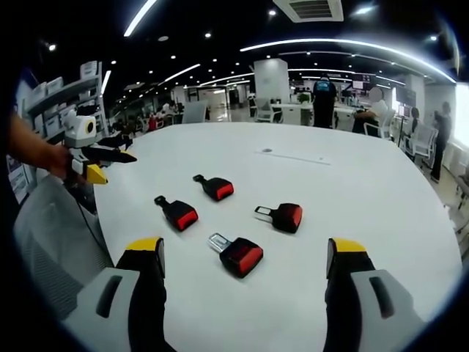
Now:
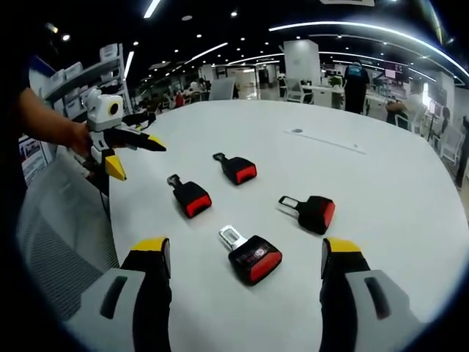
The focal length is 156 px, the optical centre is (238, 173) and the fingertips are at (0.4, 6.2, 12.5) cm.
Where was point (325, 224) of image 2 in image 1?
[295, 225]
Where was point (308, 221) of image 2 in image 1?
[281, 223]
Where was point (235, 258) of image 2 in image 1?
[226, 255]
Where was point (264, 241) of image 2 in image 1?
[247, 241]
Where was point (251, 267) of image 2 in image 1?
[240, 261]
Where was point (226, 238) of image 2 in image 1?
[215, 244]
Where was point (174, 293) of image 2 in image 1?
[169, 294]
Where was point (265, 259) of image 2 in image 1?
[250, 254]
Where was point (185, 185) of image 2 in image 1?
[172, 204]
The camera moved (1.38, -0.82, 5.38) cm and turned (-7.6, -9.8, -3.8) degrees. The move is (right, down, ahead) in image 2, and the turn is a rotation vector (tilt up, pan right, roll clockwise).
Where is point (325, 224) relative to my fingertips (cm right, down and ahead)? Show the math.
Match in image 1: (295, 225)
Lens distortion: too large to triangulate
Depth ≈ 18.4 cm
Right of the camera ≈ 12.0 cm
Down from the camera ≈ 7.1 cm
Offset = (right, down, depth) - fingertips = (12.0, 7.1, 18.4) - (0.4, 6.2, 12.5) = (11.6, 0.9, 5.9) cm
Between the fingers? no
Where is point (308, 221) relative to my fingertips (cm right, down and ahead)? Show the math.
Match in image 1: (281, 223)
Lens distortion: too large to triangulate
Depth ≈ 19.9 cm
Right of the camera ≈ 9.9 cm
Down from the camera ≈ 6.8 cm
Offset = (right, down, depth) - fingertips = (9.9, 6.8, 19.9) - (0.4, 6.2, 12.5) = (9.5, 0.6, 7.4) cm
Between the fingers? no
